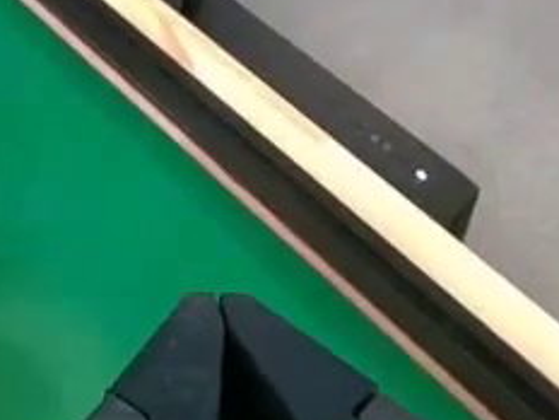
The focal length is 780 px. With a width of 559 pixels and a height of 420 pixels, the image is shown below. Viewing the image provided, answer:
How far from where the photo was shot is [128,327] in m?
0.335

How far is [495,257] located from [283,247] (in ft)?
3.047

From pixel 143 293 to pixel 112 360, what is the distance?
0.106 ft

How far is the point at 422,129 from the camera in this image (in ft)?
4.290

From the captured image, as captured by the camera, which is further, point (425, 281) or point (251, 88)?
point (251, 88)

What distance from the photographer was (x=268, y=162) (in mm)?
350

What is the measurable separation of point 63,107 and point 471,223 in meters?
0.945

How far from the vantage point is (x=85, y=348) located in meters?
0.332

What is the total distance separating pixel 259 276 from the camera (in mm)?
338

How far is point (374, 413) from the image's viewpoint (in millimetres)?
73

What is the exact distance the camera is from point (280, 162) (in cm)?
34.6

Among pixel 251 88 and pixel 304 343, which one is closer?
pixel 304 343

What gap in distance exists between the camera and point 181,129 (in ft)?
1.212

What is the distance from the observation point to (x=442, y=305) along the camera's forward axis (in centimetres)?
31.8

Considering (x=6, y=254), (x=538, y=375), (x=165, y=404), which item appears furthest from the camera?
(x=6, y=254)

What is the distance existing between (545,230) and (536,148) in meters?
0.135

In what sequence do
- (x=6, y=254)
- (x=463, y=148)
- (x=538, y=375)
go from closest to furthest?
(x=538, y=375) < (x=6, y=254) < (x=463, y=148)

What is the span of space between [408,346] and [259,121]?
0.379ft

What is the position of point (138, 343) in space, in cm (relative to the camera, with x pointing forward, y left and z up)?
(33.1, 6.1, -5.7)

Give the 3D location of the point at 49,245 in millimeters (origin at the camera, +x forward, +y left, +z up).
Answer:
(354, 108, -16)

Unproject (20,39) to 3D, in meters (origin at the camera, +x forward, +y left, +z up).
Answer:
(0.402, 0.139, 0.092)

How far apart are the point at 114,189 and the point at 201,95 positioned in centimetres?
6.0
